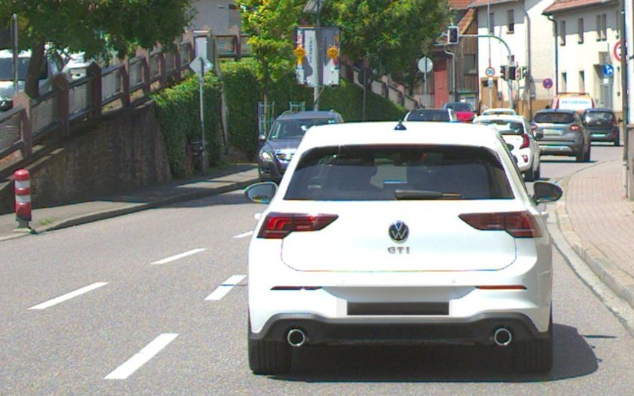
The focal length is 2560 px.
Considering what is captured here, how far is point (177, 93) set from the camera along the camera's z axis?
54.7 metres

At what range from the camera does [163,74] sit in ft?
181

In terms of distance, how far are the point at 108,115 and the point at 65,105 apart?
6510mm

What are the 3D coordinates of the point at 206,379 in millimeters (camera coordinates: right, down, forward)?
(-619, 1011, 14387)

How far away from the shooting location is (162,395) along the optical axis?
1359cm

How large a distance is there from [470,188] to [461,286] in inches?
21.3

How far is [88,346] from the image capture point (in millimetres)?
16478

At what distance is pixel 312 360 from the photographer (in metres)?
15.5

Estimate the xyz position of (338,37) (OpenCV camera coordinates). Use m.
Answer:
(0.65, -4.91, 78.83)

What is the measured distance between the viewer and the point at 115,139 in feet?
155

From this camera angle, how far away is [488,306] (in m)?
13.6

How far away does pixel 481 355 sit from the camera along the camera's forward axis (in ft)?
45.8

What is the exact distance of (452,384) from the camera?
1402 cm

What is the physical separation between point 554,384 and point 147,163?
119 feet

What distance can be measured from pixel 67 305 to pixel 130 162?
2854cm

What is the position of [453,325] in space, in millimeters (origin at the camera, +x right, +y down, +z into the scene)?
(726, 670, 13549)
